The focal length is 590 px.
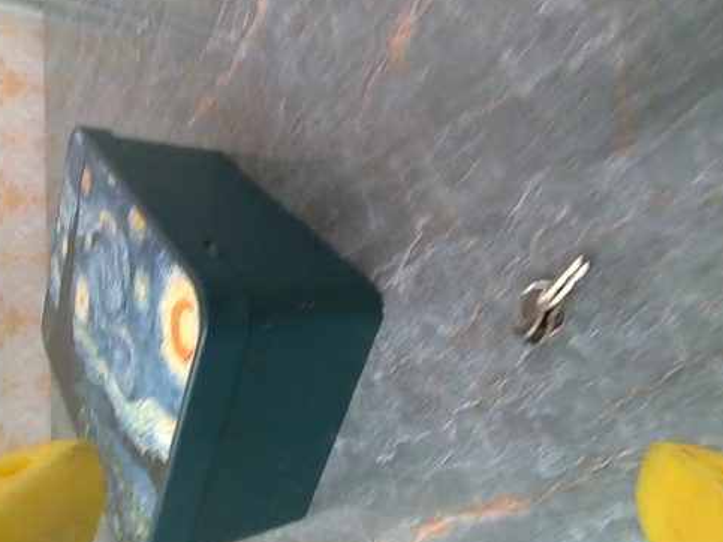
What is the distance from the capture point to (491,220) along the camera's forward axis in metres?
0.188

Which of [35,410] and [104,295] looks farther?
[35,410]

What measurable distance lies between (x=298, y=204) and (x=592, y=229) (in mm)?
143

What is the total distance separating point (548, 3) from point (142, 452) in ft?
0.666

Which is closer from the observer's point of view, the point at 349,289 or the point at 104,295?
the point at 349,289

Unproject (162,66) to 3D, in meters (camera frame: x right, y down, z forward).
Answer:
(-0.135, -0.139, 0.392)

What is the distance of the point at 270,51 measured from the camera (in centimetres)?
28.9

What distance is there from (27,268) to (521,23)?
667 millimetres

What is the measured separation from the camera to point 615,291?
157 mm

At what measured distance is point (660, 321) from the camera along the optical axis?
0.485 feet

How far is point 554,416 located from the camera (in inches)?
6.75

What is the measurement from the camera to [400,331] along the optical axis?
8.64 inches

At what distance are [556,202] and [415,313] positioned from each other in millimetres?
68

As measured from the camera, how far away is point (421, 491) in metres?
0.212

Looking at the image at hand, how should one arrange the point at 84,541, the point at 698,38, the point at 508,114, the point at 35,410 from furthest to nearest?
the point at 35,410, the point at 508,114, the point at 698,38, the point at 84,541

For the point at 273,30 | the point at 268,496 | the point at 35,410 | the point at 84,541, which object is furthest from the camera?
the point at 35,410

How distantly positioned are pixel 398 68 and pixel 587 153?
8.7 centimetres

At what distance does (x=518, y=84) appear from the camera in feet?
0.588

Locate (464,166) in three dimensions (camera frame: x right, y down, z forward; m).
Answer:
(0.035, -0.035, 0.196)

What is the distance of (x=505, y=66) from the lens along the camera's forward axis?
0.183 metres

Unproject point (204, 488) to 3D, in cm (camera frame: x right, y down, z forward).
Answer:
(-5.6, 7.8, 21.2)

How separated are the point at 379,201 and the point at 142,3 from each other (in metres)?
0.305

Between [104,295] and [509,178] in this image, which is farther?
[104,295]
